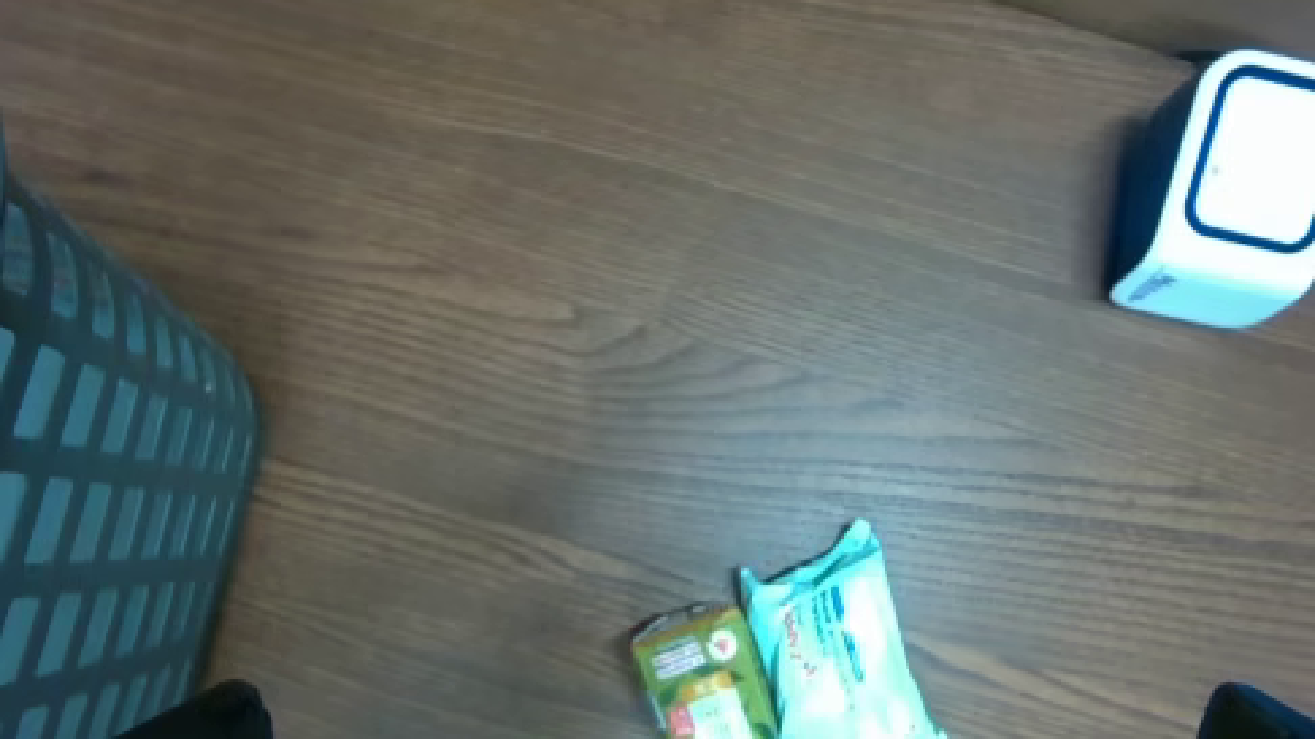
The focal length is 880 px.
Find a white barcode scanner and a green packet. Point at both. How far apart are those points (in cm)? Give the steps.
White barcode scanner: at (1246, 150), depth ≈ 43.8 cm
Green packet: at (694, 648), depth ≈ 41.5 cm
Gap across the image ≈ 36.9 cm
Depth gap = 43.8 - 41.5 = 2.3 cm
Straight-line distance = √(gap across the image² + depth gap²) = √(36.9² + 2.3²) = 37.0 cm
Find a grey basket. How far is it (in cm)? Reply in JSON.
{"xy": [50, 404], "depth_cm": 24.9}
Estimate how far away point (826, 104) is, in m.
0.507
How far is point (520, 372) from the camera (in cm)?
47.0
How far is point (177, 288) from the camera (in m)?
0.462
